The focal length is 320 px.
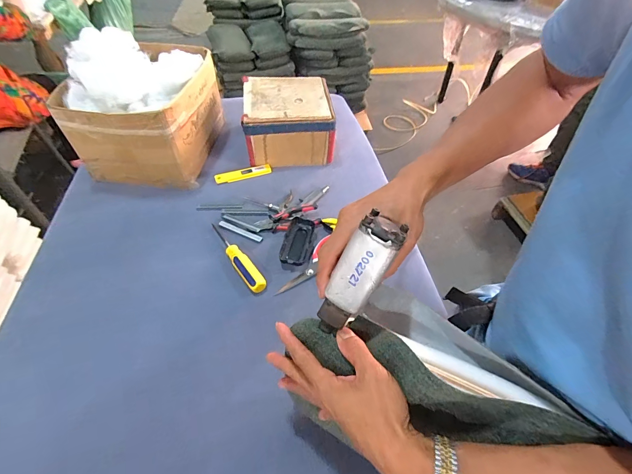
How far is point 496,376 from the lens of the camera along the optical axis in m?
0.31

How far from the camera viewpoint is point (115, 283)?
61.8cm

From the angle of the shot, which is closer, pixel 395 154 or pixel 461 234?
pixel 461 234

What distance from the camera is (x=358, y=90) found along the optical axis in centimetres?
208.2

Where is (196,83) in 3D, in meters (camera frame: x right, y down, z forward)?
(-0.259, -0.334, 0.702)

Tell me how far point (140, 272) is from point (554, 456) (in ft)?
2.16

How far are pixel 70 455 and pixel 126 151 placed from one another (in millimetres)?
540

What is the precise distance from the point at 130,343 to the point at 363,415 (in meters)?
0.46

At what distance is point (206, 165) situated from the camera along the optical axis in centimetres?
81.4

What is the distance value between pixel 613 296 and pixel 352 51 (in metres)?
2.01

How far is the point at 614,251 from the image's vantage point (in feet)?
0.70

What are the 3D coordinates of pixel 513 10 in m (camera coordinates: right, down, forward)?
(0.933, -1.073, 1.533)

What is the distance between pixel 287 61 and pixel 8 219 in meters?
1.54

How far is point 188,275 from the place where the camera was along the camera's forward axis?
633mm

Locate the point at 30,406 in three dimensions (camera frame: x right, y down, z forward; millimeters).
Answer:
(-434, 257, 492)

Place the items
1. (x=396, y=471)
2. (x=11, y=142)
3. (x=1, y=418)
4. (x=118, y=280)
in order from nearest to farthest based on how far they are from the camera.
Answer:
(x=396, y=471) < (x=1, y=418) < (x=118, y=280) < (x=11, y=142)

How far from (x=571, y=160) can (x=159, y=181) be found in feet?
2.46

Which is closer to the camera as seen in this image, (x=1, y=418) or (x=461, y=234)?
(x=1, y=418)

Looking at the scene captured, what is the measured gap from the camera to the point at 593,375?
0.25 m

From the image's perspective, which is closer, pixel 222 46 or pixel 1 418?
pixel 1 418

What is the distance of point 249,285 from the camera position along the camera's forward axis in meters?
0.57

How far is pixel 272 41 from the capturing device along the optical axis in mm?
1950

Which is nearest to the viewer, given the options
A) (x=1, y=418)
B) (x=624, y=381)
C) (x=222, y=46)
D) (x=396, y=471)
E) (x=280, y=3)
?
(x=624, y=381)
